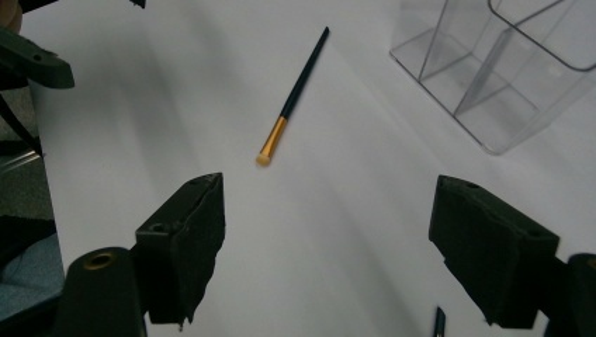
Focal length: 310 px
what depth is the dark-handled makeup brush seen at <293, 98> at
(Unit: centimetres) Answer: about 25.6 cm
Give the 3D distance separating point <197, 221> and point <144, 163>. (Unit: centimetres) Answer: about 20.3 cm
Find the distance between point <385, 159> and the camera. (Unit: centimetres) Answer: about 22.7 cm
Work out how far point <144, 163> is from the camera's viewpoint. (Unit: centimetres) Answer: about 25.2 cm
